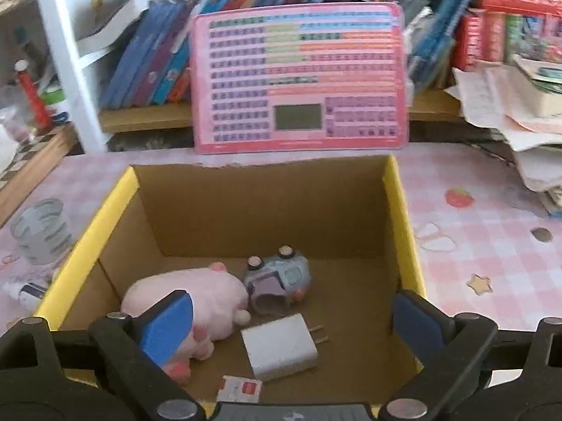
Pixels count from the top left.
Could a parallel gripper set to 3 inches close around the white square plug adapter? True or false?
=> True.
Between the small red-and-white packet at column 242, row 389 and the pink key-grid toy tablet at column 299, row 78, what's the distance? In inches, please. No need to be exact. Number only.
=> 17
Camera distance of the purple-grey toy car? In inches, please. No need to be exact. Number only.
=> 13
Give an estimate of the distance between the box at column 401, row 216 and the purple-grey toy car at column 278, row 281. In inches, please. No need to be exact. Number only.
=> 5
